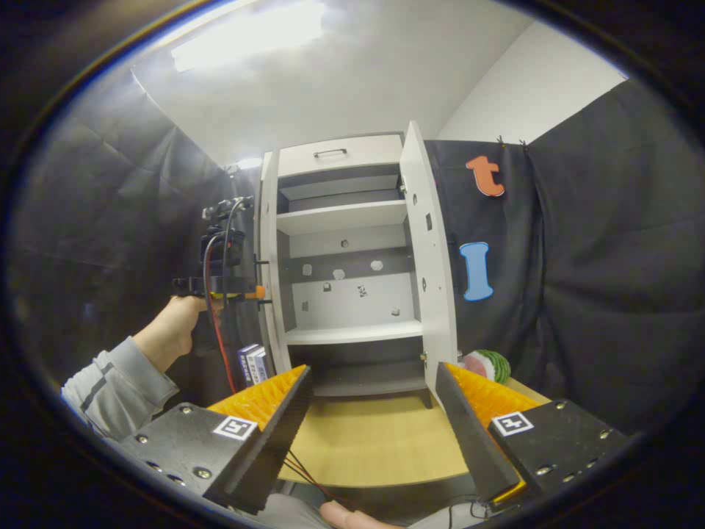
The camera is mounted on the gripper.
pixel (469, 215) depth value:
104.9 centimetres
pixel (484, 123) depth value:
144.5 centimetres
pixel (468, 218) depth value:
104.9 centimetres
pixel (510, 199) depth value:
101.1 centimetres
